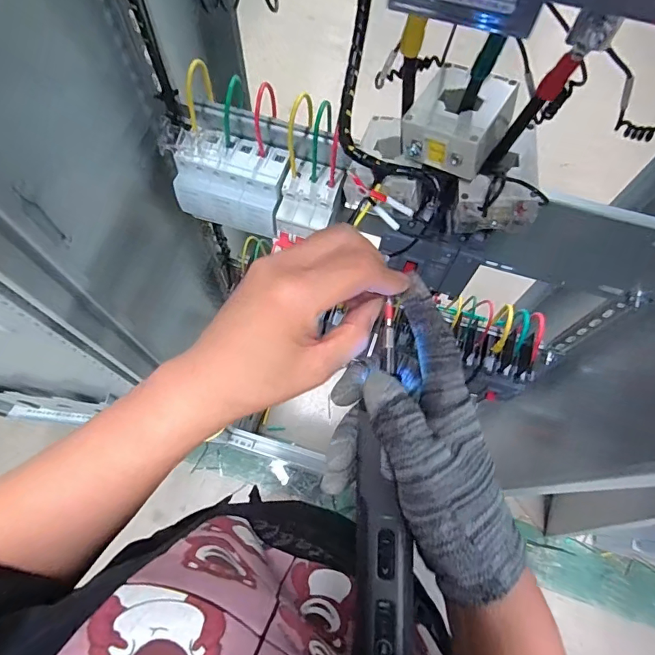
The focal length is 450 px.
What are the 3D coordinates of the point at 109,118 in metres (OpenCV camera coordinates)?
(-0.213, -0.204, 0.439)

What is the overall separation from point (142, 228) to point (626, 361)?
2.093 feet

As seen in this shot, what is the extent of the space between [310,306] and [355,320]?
1.72 inches

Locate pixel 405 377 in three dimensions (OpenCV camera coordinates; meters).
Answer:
(0.048, 0.031, 0.276)

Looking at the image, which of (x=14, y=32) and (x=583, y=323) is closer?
(x=14, y=32)

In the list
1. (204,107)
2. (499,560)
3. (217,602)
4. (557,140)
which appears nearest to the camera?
(217,602)

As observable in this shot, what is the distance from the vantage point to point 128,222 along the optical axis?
511mm

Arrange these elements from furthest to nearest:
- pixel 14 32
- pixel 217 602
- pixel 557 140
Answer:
1. pixel 557 140
2. pixel 14 32
3. pixel 217 602

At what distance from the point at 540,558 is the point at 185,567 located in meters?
1.300

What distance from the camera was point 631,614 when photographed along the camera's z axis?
3.854ft

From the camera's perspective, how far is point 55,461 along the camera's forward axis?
268mm

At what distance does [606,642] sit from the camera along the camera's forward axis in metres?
1.303

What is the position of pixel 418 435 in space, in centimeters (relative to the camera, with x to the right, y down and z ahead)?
(4.5, 5.4, 22.5)

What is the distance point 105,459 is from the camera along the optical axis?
26.0 cm

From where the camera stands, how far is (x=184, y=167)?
1.504ft

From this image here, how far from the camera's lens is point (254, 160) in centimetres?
46.0

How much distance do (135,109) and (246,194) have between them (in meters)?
0.149

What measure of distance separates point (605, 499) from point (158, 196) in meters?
1.269

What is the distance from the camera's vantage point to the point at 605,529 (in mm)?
1189

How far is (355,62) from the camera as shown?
317 millimetres

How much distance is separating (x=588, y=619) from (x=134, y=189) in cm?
164.3

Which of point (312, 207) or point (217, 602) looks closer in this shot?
point (217, 602)

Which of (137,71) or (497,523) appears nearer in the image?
(497,523)
